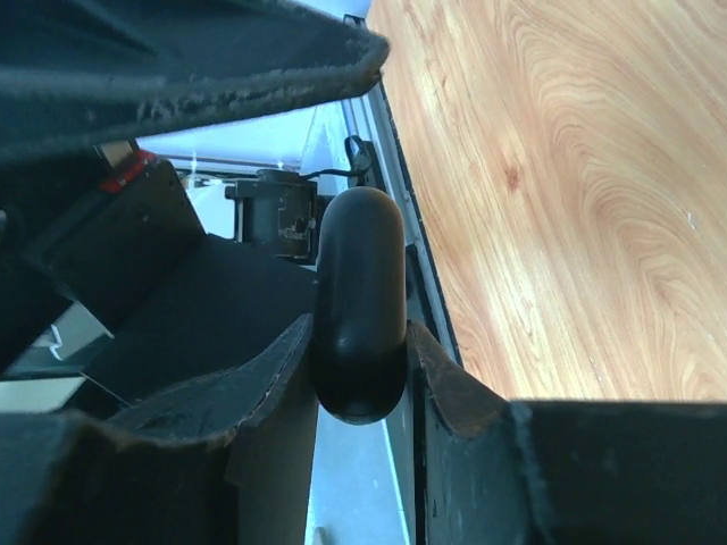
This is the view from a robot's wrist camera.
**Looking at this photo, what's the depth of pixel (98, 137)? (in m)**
0.082 meters

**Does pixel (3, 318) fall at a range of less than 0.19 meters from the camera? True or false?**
true

